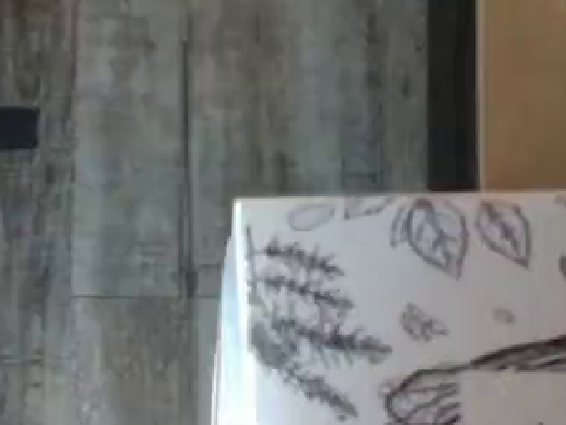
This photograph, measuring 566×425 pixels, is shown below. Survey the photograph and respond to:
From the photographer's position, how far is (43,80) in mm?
422

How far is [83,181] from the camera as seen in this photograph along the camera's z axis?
41.9cm

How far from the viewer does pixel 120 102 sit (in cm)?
42.5

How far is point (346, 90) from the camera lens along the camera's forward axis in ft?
1.432

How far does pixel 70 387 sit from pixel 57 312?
31 millimetres

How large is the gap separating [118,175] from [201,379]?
9.3 centimetres

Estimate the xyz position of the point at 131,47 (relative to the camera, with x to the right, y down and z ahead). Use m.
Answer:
(-0.065, -0.071, 0.428)

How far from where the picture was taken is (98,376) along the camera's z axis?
1.343ft

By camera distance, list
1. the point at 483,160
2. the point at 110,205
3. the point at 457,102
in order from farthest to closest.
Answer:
the point at 110,205 → the point at 457,102 → the point at 483,160

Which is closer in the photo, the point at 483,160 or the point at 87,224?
the point at 483,160

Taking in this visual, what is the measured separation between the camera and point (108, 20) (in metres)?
0.429

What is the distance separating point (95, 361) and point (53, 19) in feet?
0.483

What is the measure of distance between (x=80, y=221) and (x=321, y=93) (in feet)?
0.385

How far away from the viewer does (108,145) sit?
422 millimetres

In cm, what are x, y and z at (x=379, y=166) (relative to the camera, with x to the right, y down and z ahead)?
(4.1, -2.0, 43.4)

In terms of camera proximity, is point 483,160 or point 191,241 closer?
point 483,160

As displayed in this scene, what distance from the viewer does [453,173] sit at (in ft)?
1.296

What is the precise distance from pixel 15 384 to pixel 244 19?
0.600 ft

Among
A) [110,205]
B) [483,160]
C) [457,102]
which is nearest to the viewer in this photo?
[483,160]

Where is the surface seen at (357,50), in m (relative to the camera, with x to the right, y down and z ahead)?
(0.033, -0.071, 0.439)

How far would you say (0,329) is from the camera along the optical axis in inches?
16.05

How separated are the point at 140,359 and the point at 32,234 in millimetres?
69
